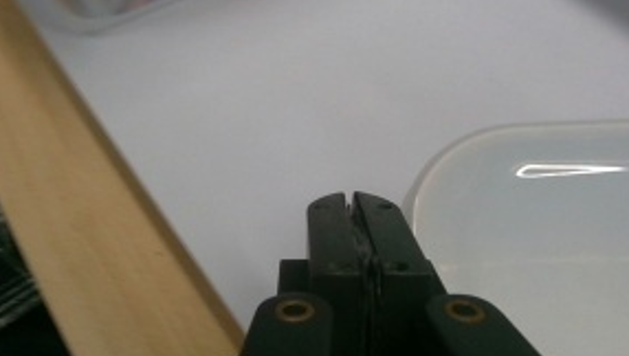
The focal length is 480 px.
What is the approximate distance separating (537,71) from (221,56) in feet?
0.45

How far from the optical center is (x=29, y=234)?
192 millimetres

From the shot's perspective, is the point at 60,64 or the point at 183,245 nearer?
the point at 183,245

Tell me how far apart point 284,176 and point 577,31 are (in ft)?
0.48

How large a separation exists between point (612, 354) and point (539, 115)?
9.4cm

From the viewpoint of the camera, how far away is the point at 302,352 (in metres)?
0.06

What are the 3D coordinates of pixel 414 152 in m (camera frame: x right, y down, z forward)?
(0.039, -0.010, 0.187)

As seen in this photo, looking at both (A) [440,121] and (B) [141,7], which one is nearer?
(A) [440,121]

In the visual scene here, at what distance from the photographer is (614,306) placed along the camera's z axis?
156mm

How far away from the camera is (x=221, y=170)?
187 millimetres

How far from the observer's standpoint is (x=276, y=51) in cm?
21.8

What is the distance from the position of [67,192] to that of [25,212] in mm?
19

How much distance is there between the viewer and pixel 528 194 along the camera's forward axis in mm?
180

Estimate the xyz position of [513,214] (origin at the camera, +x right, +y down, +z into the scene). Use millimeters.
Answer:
(73, 14, 176)

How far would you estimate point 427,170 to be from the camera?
18.0 centimetres

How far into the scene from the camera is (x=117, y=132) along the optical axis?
0.20m

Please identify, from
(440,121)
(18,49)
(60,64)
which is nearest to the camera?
(440,121)

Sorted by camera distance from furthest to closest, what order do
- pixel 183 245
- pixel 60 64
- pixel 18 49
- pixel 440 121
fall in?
pixel 18 49
pixel 60 64
pixel 440 121
pixel 183 245

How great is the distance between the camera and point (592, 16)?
0.725 feet

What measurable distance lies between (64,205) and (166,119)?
0.06m

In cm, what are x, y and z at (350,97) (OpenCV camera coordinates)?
(1.5, -3.3, 20.2)

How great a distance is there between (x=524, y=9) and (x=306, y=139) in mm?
122

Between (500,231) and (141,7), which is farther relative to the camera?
(141,7)
